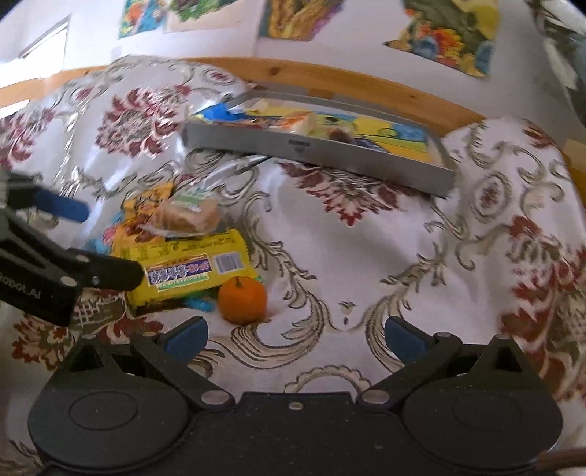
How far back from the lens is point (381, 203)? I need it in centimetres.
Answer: 26.3
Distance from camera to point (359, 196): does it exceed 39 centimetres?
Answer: No.
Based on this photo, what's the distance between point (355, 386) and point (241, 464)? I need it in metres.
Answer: 0.117
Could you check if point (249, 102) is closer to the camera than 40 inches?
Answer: Yes.
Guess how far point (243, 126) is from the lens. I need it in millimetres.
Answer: 310
